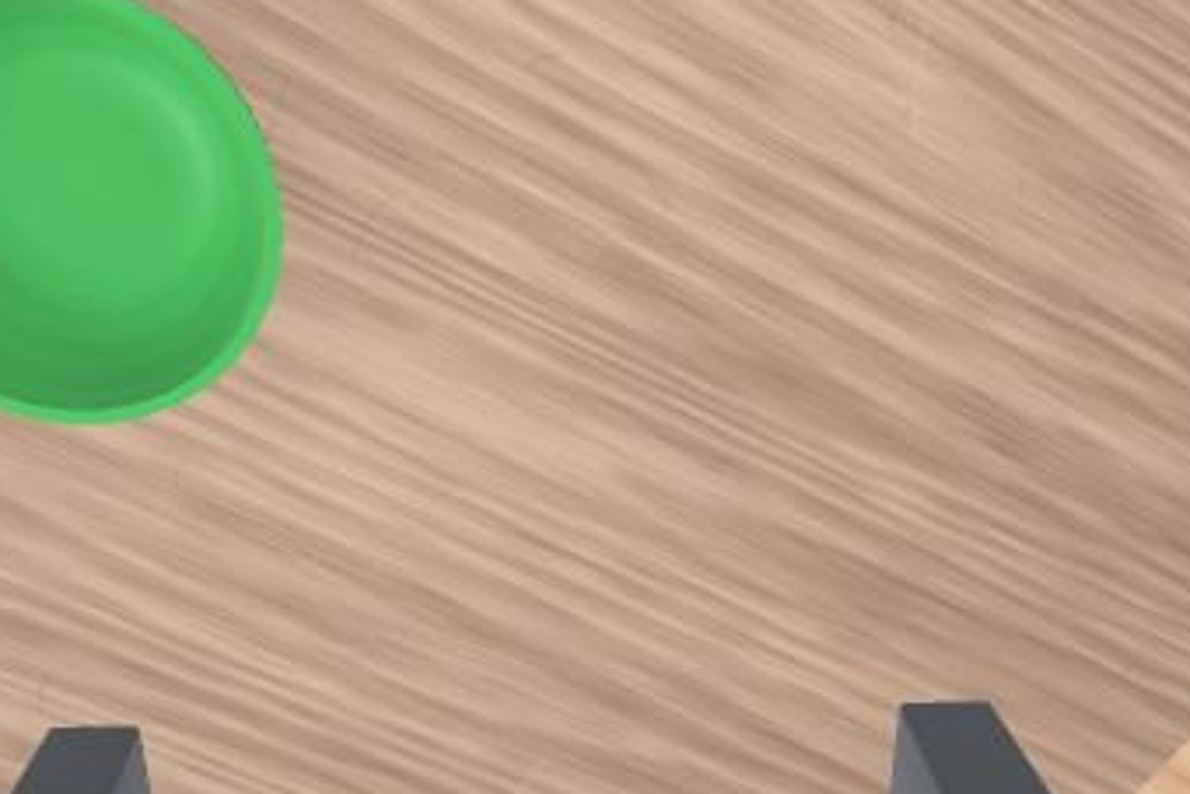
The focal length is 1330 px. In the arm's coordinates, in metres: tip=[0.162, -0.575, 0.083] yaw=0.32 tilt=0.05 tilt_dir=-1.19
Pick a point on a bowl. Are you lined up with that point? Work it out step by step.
Bowl: pixel (47, 197)
Going straight down, the gripper lands at: (509, 310)
Offset right in the image ~ -0.090 m
Offset up in the image ~ 0.028 m
Image right, in the arm's axes = (cos(yaw), sin(yaw)) = (cos(0.32), sin(0.32)) = (0.949, 0.315)
Image up, in the arm's axes = (-sin(yaw), cos(yaw)) = (-0.315, 0.949)
Move = offset right * image right + offset up * image up = -0.090 * (0.949, 0.315) + 0.028 * (-0.315, 0.949) = (-0.094, -0.002) m
Goal = tip + move = (0.162, -0.575) + (-0.094, -0.002) = (0.068, -0.577) m
Length of the move = sqrt((-0.094)**2 + (-0.002)**2) = 0.094 m
Lined up (within 0.02 m)? 0.094 >= 0.02, so no
